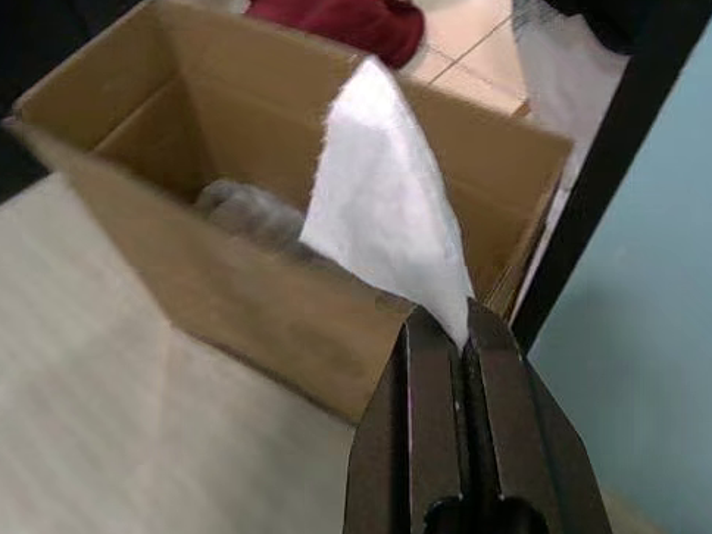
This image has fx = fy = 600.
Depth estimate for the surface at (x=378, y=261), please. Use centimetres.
Approximately 9.5 centimetres.
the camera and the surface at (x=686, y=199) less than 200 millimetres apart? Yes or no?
no
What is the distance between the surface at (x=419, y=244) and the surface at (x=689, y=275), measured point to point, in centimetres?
My estimate is 32.1 centimetres.
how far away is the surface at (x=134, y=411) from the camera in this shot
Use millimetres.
The surface at (x=134, y=411) sits about 788 millimetres away.
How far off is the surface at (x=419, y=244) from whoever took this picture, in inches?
Roughly 3.5 inches from the viewpoint.
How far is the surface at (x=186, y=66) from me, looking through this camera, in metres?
Maybe 0.615 metres.
